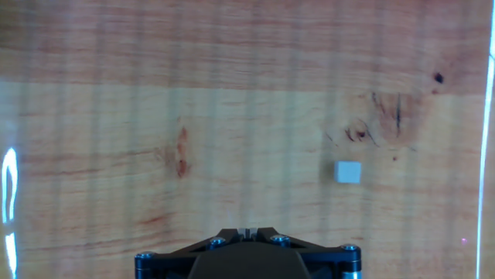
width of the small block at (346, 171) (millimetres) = 24
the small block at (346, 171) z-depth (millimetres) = 330
